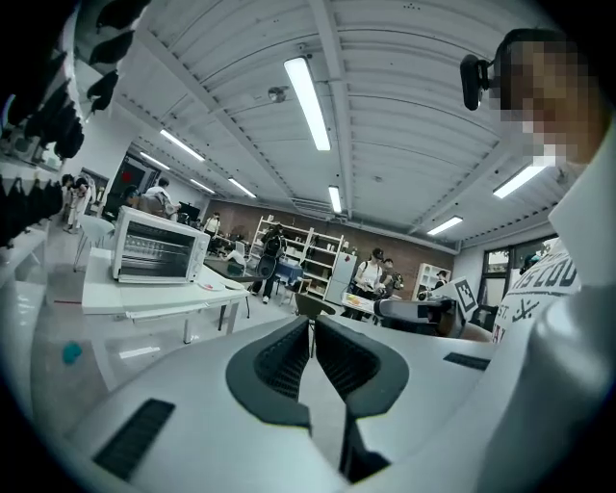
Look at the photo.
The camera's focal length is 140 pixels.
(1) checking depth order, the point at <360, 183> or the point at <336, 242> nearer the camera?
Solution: the point at <360, 183>
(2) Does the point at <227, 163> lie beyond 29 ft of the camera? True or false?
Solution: false
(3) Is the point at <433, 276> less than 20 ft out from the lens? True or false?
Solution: true
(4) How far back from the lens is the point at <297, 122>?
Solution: 5.9 ft
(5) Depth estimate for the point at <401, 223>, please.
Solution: 13.2 ft
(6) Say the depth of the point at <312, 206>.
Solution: 15.1 ft
